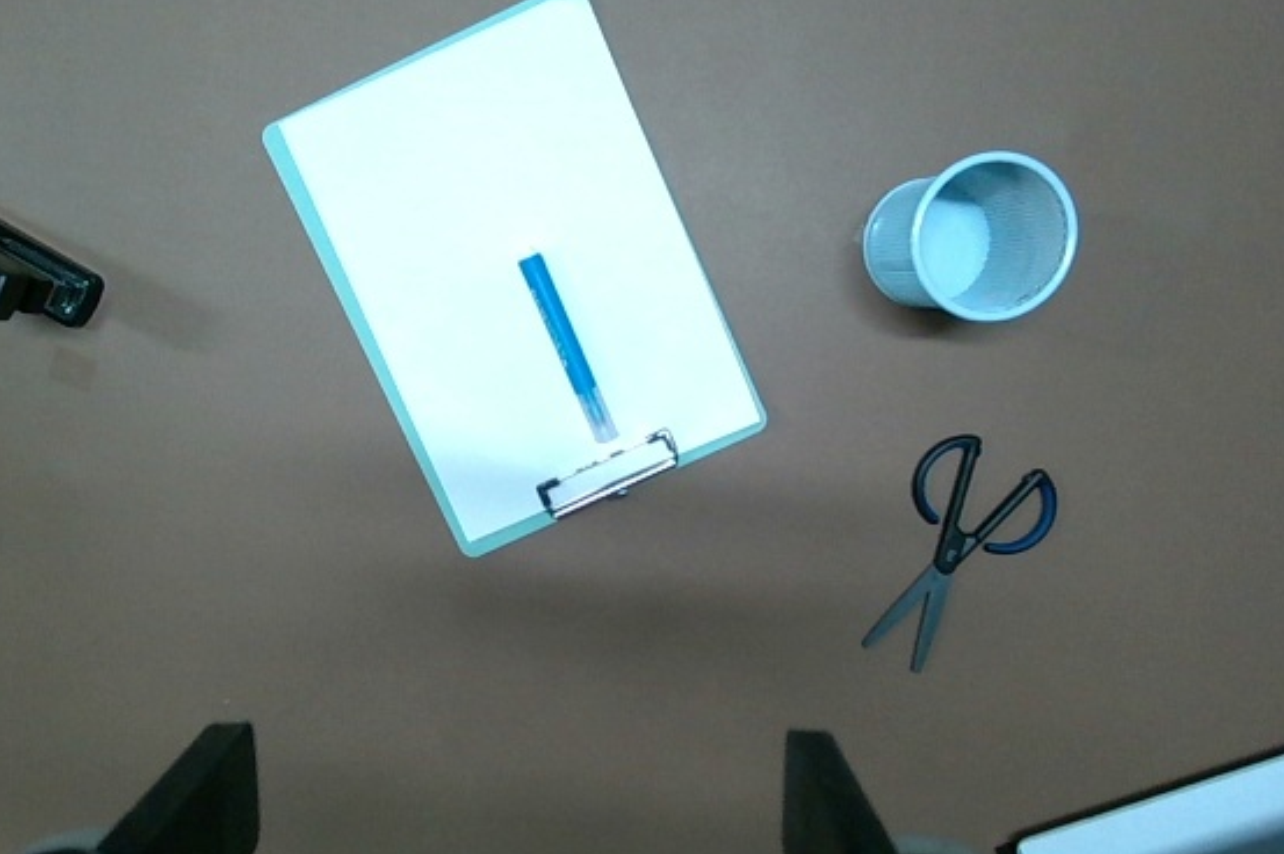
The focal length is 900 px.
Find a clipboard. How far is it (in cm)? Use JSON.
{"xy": [486, 154], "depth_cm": 57.0}
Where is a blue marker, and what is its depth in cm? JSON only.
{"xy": [532, 265], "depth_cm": 56.9}
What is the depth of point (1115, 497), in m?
0.59
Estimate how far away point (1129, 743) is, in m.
0.62
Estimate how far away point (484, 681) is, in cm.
61.9
